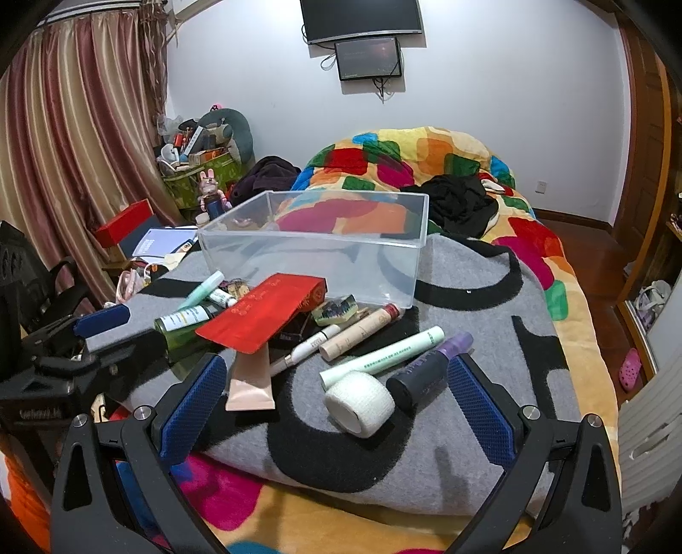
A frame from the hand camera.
Prompt: What depth would a depth sensor at the camera report for the white bandage roll seen at (360, 402)?
Response: 5.2 inches.

Prompt: I need to know which of the spot at (275, 431) and the spot at (183, 183) is farther from the camera.
Response: The spot at (183, 183).

Prompt: Where along the depth axis is the grey blanket seen at (469, 324), counting from the camera?
Response: 8.9 inches.

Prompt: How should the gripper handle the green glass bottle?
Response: Grip it gently but securely around its body so that it doesn't slip or break.

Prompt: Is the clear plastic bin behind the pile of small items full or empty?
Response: Empty

Prompt: If I'm looking through this camera, how far away is the peach tube seen at (251, 379)?
Response: 6.8 inches.

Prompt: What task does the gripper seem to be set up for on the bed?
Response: Putting small items into a bin

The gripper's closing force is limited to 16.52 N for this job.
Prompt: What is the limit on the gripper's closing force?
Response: 16.52 N

